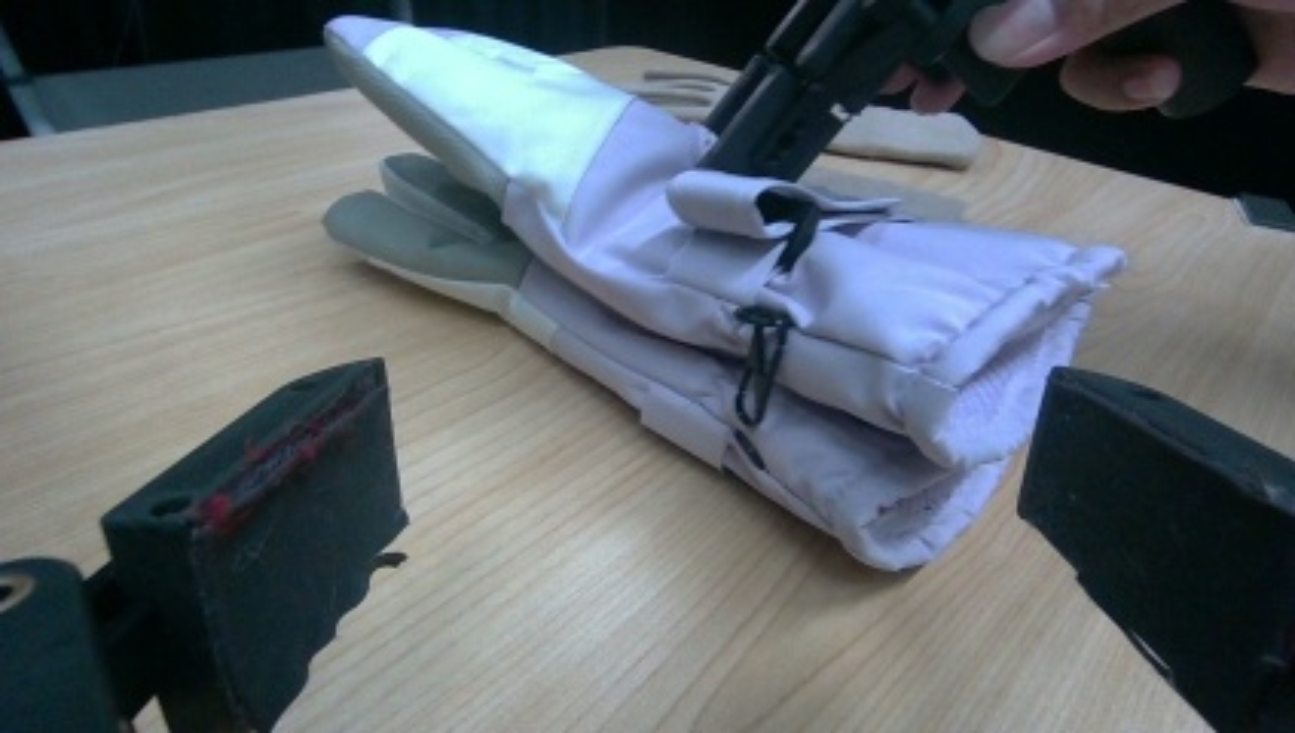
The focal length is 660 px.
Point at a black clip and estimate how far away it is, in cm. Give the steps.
Pixel: (768, 319)
Edge pixels: (763, 309), (763, 410)
Size in pixels = 410 − 309 = 101 px
Physical size ≈ 2.4 cm
Depth = focal length × physical size ÷ size in pixels = 660 × 2.4 ÷ 101 = 15.7 cm
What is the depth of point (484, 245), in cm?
22.2
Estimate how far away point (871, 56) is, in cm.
15.4
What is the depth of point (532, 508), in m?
0.166
